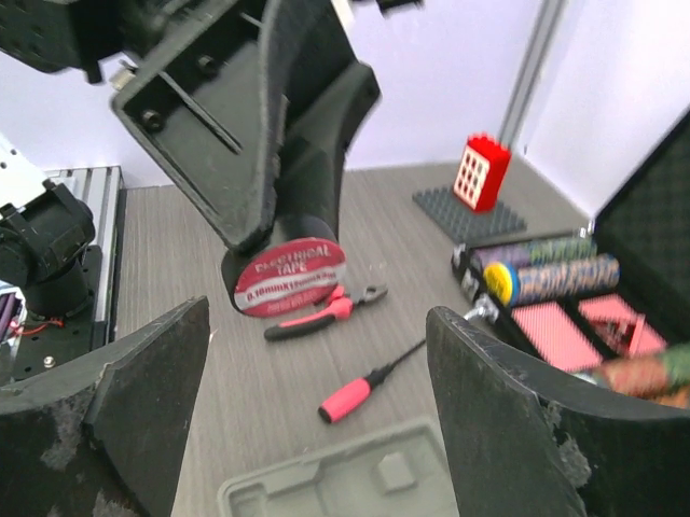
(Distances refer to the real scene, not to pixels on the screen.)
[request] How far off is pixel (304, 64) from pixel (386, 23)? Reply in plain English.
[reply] Around 0.596 m.
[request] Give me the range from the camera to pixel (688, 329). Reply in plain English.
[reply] It's about 0.542 m away.
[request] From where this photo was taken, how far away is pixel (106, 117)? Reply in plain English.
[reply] 0.695 m from the camera.
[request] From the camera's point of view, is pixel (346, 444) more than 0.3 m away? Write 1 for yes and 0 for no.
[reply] 1
